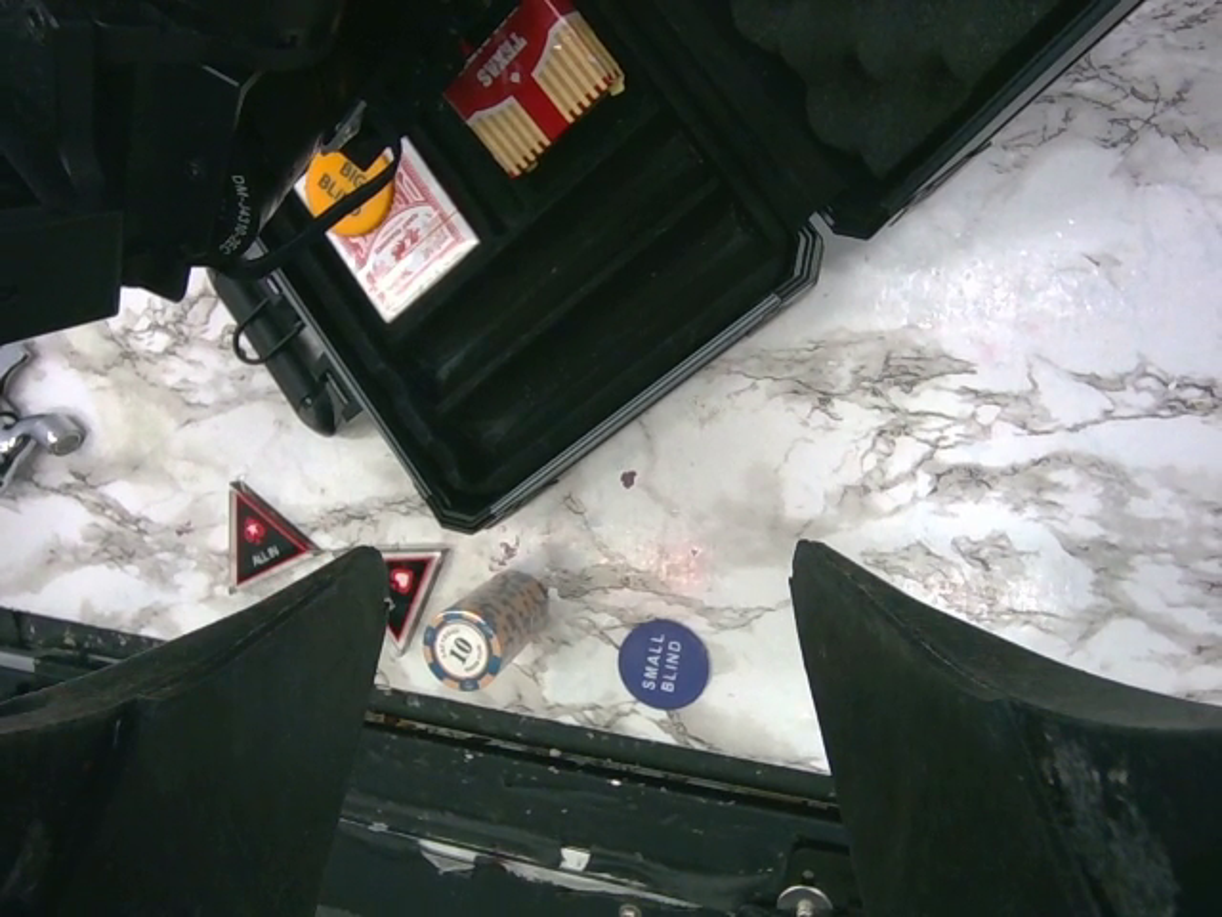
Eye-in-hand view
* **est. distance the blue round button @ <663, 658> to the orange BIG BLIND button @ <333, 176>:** 29.9 cm
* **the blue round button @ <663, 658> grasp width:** 4.8 cm
